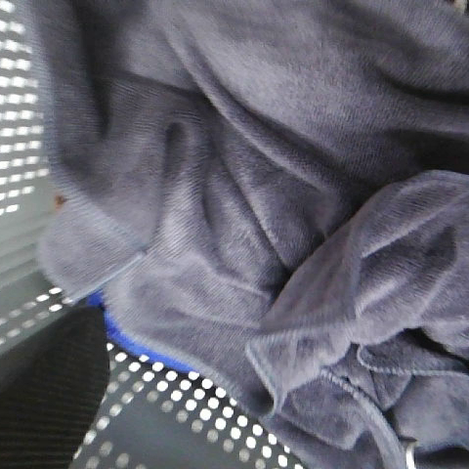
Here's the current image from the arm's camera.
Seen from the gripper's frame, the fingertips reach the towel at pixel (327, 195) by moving 16 mm to the right, 3 mm up and 104 mm forward.
